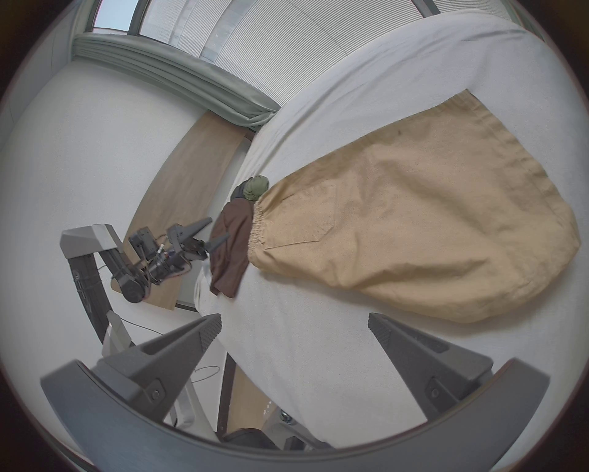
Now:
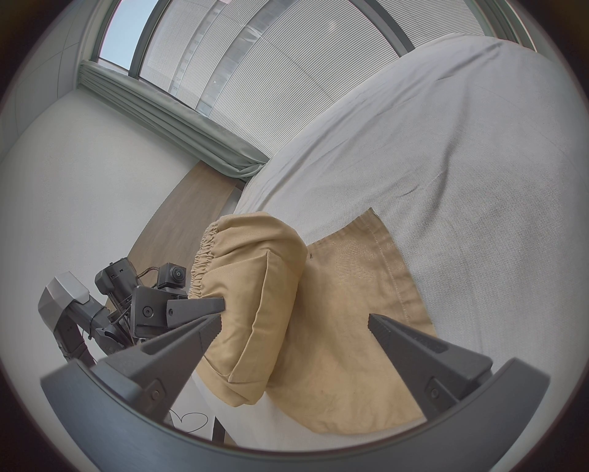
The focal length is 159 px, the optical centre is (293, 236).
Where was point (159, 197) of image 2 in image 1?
[167, 148]
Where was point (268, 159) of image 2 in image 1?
[279, 107]
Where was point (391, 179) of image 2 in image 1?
[415, 110]
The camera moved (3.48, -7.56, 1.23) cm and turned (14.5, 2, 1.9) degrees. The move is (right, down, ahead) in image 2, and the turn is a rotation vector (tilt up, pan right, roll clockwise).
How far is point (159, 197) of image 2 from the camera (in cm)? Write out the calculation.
Same point in image 1: (167, 148)
Lens distortion: too large to triangulate
Depth by eye ~ 89.9 cm
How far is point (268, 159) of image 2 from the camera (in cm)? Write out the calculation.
Same point in image 1: (279, 107)
Lens distortion: too large to triangulate
Depth by eye ~ 128.5 cm
